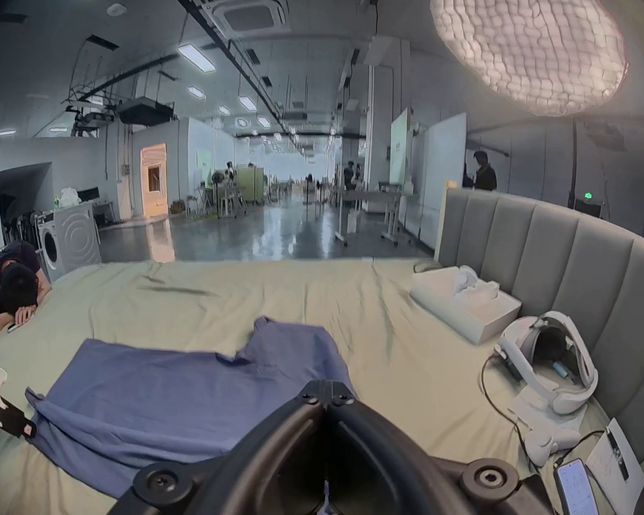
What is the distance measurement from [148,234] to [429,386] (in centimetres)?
526.8

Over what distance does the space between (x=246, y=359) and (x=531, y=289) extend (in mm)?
735

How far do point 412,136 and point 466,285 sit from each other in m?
4.01

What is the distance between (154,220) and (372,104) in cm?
641.4

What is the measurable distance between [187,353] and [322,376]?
0.28m

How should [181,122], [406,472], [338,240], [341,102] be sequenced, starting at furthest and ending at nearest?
[341,102] > [181,122] > [338,240] > [406,472]

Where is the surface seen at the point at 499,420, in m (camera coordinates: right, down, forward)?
(0.304, 0.265, 0.261)

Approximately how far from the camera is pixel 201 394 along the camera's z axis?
323 millimetres

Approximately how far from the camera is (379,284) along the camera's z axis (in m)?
0.78

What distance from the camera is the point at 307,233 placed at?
151.15 inches

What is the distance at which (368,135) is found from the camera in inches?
218.59

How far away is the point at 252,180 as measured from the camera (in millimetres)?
6540

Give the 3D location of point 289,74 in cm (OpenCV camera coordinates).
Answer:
(-97.3, -560.6, 588.9)

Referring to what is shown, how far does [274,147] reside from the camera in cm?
685.5

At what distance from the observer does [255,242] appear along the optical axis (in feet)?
10.92

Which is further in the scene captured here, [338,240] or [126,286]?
[338,240]

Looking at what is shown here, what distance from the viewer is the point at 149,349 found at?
406 mm

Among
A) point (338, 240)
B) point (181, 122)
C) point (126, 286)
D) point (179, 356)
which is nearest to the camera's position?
point (179, 356)

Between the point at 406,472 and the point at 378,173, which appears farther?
the point at 378,173

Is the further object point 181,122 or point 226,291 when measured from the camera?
point 181,122

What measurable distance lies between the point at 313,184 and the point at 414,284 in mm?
6425

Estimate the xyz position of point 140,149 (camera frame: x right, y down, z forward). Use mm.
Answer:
(-5692, -3602, 5690)

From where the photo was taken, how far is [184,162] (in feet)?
19.76
